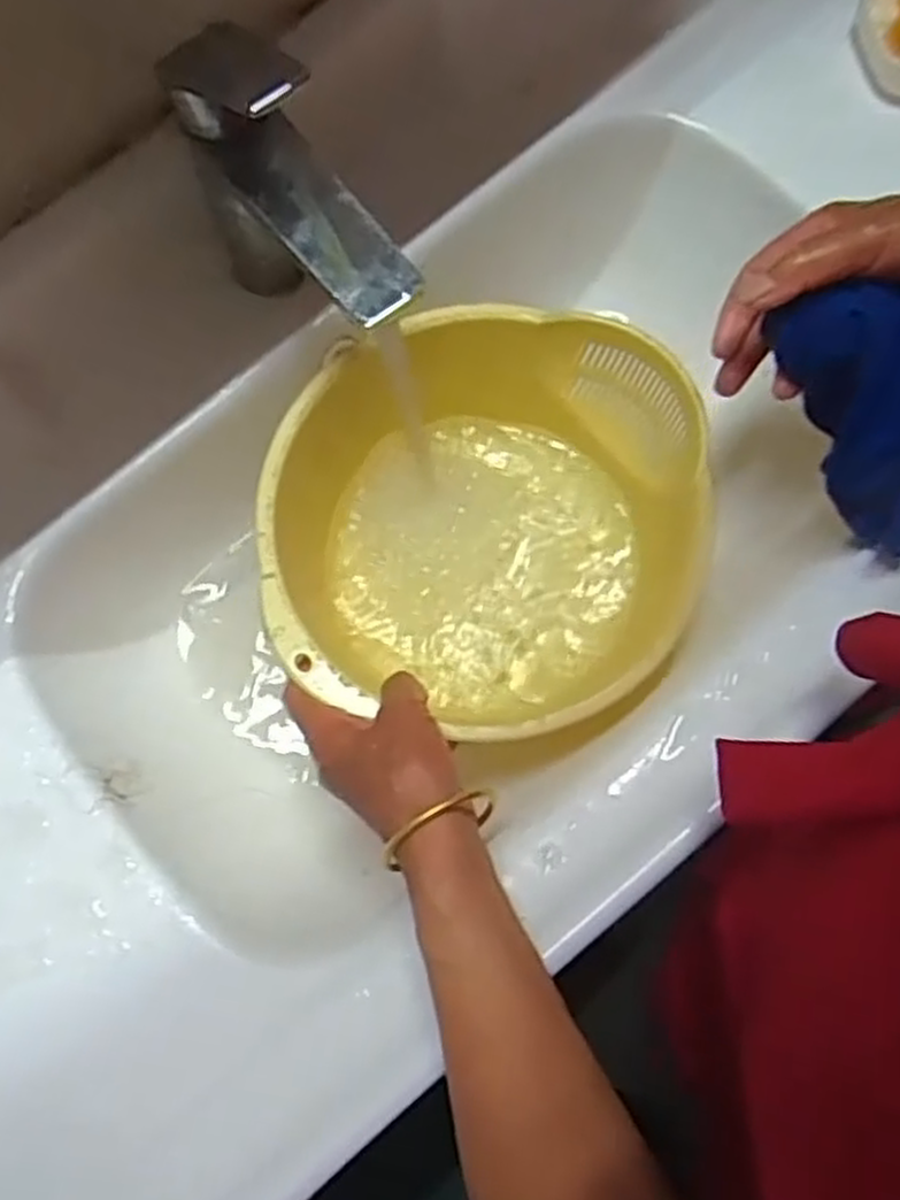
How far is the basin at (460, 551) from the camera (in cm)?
53.9
